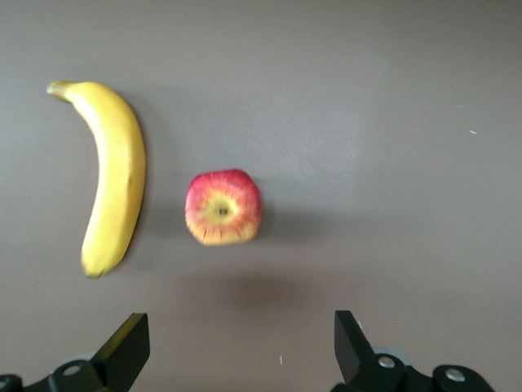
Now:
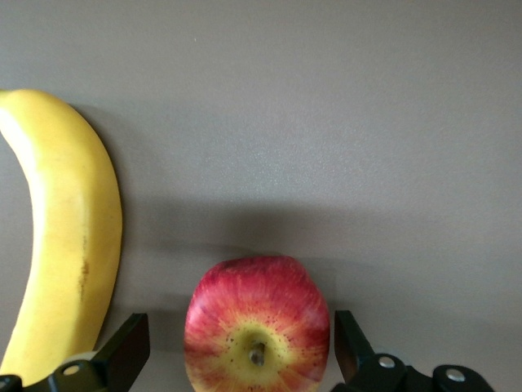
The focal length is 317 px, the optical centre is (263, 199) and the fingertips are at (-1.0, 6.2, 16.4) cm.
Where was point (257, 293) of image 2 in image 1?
[220, 179]
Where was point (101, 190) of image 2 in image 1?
[135, 137]
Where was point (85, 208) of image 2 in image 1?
[127, 147]
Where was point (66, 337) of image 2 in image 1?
[121, 219]
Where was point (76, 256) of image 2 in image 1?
[124, 173]
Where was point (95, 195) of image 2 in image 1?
[132, 140]
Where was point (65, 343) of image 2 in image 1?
[120, 222]
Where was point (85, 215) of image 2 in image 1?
[128, 151]
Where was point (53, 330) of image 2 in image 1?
[113, 214]
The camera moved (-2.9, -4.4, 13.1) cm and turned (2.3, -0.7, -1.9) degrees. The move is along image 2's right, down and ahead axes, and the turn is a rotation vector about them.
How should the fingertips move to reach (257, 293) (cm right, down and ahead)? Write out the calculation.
Same point in image 1: (220, 179)
Lens distortion: small
With the camera's turn undone = (220, 179) rotated by (-2.3, 0.7, 1.9) degrees = (224, 190)
Parallax in y = 190 − 293 = -103 px
Pixels from centre = 190 − 199 = -9 px
Depth = (focal length × move down − pixels from centre × move ahead) ÷ parallax = (317 × (-4.4) − (-9) × 13.1) ÷ (-103) = (-1394.8 − (-117.9)) ÷ (-103) = -1276.9 ÷ (-103) = 12.4 cm
Right of the camera = (x − centre x) × depth ÷ focal length = (257 − 263) × 12.4 ÷ 317 = -0.2 cm
Down from the camera = (y − centre y) × depth ÷ focal length = (293 − 199) × 12.4 ÷ 317 = 3.7 cm
From the fingertips = (right, down, depth) − fingertips = (-0.2, 3.7, 12.4) − (-1.0, 6.2, 16.4) = (0.8, -2.5, -4.0) cm
If I closed now, would that point be between the fingertips? no
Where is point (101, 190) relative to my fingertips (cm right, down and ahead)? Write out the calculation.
Same point in image 1: (135, 137)
Lens distortion: small
With the camera's turn undone = (135, 137) rotated by (-2.3, 0.7, 1.9) degrees = (142, 146)
Parallax in y = 146 − 190 = -44 px
Pixels from centre = 146 − 199 = -53 px
Depth = (focal length × move down − pixels from centre × move ahead) ÷ parallax = (317 × (-4.4) − (-53) × 13.1) ÷ (-44) = (-1394.8 − (-694.3)) ÷ (-44) = -700.5 ÷ (-44) = 15.9 cm
Right of the camera = (x − centre x) × depth ÷ focal length = (101 − 263) × 15.9 ÷ 317 = -8.1 cm
Down from the camera = (y − centre y) × depth ÷ focal length = (190 − 199) × 15.9 ÷ 317 = -0.5 cm
From the fingertips = (right, down, depth) − fingertips = (-8.1, -0.5, 15.9) − (-1.0, 6.2, 16.4) = (-7.1, -6.7, -0.5) cm
If I closed now, would that point be between the fingertips? no
